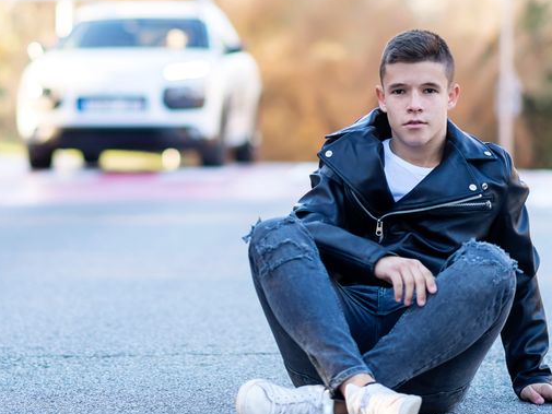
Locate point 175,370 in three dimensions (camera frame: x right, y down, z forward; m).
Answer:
(-0.37, 0.61, 5.55)

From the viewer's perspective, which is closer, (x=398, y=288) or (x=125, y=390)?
(x=398, y=288)

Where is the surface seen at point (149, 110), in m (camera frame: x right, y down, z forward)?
(-1.41, -1.07, 16.68)

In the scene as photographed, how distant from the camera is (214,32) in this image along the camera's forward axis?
17781 millimetres

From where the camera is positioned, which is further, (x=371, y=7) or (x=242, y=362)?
(x=371, y=7)

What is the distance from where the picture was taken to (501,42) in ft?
104

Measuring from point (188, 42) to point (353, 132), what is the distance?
13037 millimetres

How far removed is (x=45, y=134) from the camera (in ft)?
55.9

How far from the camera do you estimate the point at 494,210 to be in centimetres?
459

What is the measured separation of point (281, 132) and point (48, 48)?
49.9 ft

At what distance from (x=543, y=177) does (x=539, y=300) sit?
14605 millimetres

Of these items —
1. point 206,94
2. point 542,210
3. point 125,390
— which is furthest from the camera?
point 206,94

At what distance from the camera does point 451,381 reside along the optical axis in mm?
4485

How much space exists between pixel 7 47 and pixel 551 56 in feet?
42.4

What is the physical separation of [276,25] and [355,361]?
1117 inches

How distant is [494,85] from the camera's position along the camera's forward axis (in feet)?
106

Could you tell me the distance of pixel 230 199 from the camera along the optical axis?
14.4m

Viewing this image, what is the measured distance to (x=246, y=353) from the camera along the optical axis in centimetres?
599

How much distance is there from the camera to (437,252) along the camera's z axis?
4635mm

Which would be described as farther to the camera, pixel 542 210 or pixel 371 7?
pixel 371 7

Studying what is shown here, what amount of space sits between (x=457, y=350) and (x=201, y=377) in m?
1.34

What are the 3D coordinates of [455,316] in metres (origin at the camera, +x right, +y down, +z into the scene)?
(0.51, 0.31, 4.26)

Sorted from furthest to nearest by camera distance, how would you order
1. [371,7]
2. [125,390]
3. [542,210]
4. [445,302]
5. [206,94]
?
1. [371,7]
2. [206,94]
3. [542,210]
4. [125,390]
5. [445,302]
